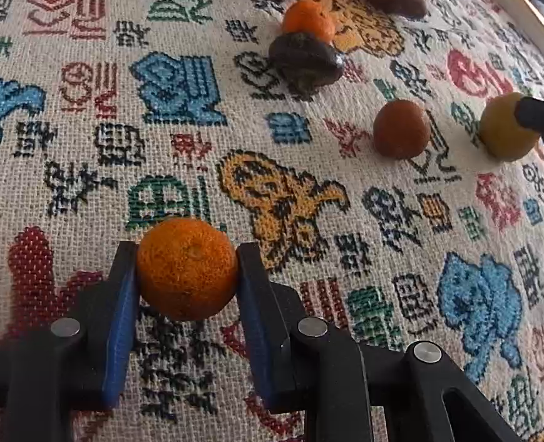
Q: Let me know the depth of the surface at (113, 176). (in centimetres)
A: It's about 14.6 centimetres away.
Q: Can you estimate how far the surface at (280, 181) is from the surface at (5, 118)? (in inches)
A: About 5.1 inches.
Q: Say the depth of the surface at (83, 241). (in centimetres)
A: 13.0 centimetres or so.
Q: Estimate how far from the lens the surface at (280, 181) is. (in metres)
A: It's 0.173 metres away.
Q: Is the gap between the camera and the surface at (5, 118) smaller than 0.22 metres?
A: yes
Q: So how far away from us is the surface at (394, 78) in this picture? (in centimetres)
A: Roughly 24.5 centimetres.
